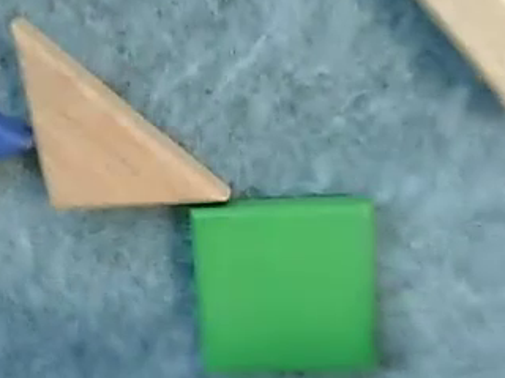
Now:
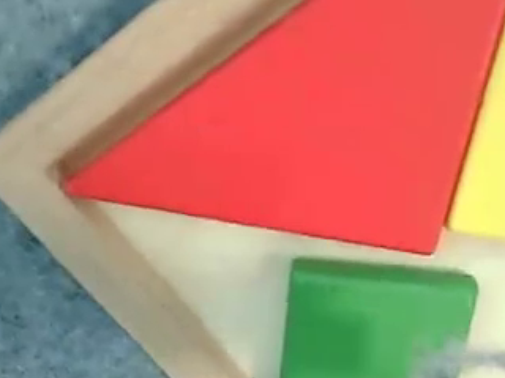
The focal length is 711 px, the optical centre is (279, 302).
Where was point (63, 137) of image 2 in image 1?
out of view
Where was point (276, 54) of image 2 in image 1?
out of view
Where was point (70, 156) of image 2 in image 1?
out of view
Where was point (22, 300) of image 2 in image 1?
out of view
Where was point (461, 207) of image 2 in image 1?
out of view
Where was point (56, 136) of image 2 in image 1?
out of view
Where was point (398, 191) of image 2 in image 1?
out of view
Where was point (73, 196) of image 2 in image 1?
out of view
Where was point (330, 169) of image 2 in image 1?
out of view
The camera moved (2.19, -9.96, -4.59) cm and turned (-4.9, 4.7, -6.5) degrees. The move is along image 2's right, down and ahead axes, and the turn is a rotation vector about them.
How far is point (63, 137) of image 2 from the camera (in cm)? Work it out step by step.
In image 1: out of view, so can't triangulate
Depth by eye ≈ 12.5 cm
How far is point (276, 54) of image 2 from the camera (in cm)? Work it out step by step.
In image 1: out of view, so can't triangulate
Depth by eye ≈ 11.6 cm
